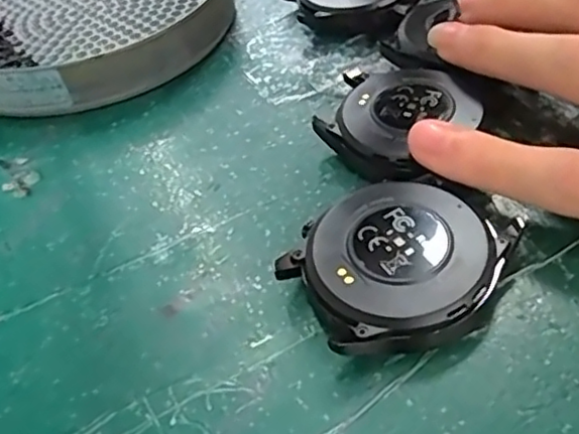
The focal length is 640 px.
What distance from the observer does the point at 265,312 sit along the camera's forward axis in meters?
0.156

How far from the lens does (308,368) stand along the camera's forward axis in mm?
144

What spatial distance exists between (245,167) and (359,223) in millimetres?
50

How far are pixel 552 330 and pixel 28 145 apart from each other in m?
0.166

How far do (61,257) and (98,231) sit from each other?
0.45 inches

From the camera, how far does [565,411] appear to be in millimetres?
127

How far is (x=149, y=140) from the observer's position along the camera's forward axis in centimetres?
20.7

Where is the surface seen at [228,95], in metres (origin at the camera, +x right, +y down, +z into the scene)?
(-0.021, -0.042, 0.218)

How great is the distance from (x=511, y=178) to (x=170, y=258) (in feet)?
0.291

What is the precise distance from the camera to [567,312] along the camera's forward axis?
14.2 cm

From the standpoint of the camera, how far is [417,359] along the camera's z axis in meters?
0.141

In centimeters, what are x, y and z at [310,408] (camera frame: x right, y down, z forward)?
(0.5, 3.9, 13.7)

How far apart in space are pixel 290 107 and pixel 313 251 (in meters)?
0.072

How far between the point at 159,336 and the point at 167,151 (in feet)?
0.219

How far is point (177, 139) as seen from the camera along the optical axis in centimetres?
20.5

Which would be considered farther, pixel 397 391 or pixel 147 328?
pixel 147 328

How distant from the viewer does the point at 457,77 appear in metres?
0.192

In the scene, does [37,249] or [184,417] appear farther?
[37,249]

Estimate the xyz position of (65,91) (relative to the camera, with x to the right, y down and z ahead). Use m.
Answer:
(-0.072, -0.041, 0.214)

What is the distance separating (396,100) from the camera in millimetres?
185

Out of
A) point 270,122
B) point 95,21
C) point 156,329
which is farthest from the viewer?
point 95,21

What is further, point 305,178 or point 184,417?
point 305,178

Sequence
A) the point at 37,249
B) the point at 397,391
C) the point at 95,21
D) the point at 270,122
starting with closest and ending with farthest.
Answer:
the point at 397,391, the point at 37,249, the point at 270,122, the point at 95,21
